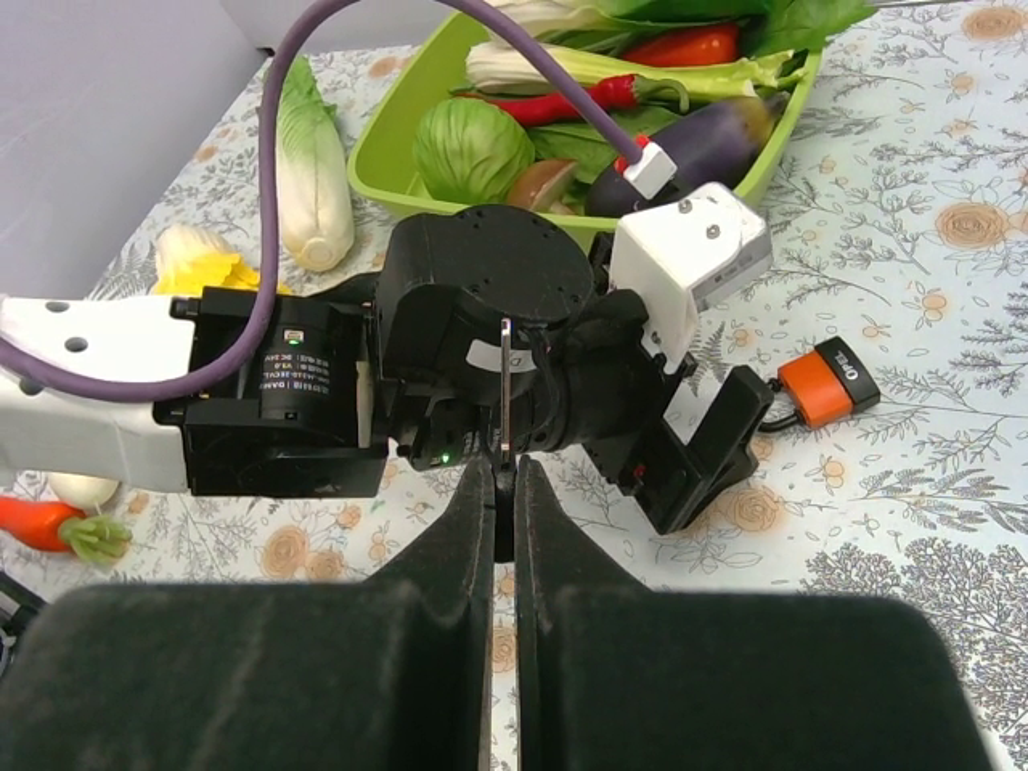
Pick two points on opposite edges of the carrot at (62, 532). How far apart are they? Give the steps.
Real size ≈ 3.9 cm
Endpoints: (58, 551), (68, 506)
Size in pixels = √((68 - 58)² + (551 - 506)²) = 46 px
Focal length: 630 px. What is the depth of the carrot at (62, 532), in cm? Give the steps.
Distance = focal length · real size / size in pixels = 630 · 3.9 / 46 = 53.4 cm
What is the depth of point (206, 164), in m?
0.795
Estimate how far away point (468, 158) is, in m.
0.487
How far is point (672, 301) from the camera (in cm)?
26.0
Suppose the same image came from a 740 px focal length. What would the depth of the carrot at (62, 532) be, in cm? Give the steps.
Distance = focal length · real size / size in pixels = 740 · 3.9 / 46 = 62.7 cm
